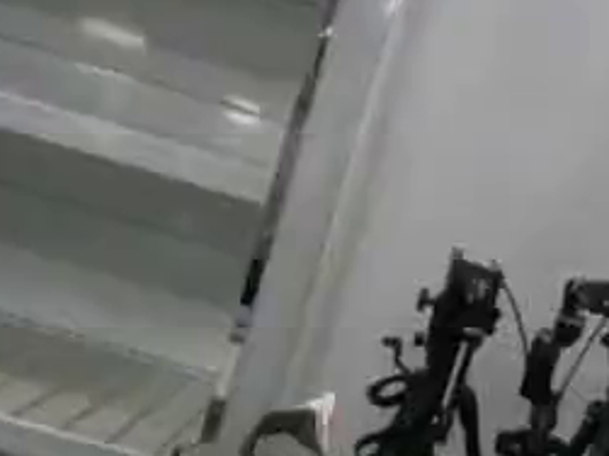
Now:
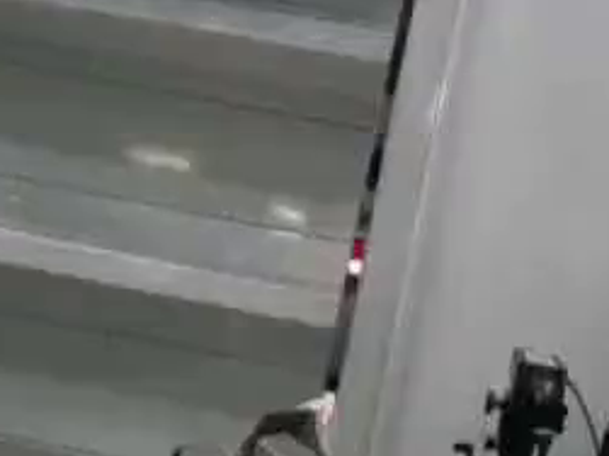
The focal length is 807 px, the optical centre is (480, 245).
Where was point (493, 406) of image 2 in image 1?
[425, 303]
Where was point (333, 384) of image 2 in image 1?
[259, 264]
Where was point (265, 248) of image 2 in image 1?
[207, 120]
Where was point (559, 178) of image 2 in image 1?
[518, 81]
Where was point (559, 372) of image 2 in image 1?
[495, 275]
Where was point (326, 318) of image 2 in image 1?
[260, 197]
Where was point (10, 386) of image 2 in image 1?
out of view
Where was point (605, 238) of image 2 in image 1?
[557, 148]
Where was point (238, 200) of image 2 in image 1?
[180, 66]
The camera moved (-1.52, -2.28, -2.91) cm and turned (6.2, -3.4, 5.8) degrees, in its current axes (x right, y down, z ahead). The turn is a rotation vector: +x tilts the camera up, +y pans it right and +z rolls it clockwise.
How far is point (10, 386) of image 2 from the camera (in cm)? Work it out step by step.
In image 1: out of view, so can't triangulate
Depth ≈ 134.5 cm
